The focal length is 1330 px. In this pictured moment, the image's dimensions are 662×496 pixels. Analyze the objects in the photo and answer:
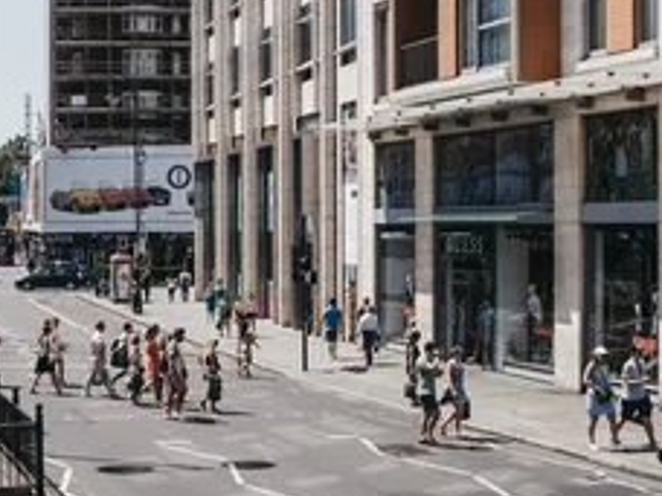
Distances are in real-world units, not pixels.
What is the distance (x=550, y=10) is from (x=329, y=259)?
15.8 meters

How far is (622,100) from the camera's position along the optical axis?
2692 centimetres

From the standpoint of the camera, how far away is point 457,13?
32544mm

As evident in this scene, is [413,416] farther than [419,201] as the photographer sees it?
No

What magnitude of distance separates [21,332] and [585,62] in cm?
2677

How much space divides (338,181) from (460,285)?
9.80m

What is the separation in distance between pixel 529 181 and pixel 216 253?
30.8m

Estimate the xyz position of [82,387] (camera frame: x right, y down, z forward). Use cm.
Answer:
(-583, 329, 3073)

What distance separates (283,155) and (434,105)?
15.5 m

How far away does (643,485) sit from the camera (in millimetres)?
18460

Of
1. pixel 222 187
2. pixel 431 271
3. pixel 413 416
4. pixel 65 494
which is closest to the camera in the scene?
pixel 65 494

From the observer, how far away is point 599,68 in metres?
27.7

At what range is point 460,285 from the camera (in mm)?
34211

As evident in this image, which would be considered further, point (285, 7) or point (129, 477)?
point (285, 7)

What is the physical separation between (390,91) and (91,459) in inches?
748

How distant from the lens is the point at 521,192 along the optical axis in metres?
30.8

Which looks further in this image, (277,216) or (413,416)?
(277,216)

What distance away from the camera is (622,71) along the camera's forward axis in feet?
85.7

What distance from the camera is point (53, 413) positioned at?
85.0ft

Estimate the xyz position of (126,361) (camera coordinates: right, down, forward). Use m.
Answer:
(-4.56, 2.53, 29.26)

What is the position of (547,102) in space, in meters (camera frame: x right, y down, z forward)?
(4.52, -3.07, 28.98)

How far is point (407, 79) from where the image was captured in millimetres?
35730

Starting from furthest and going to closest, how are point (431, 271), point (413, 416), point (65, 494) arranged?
1. point (431, 271)
2. point (413, 416)
3. point (65, 494)
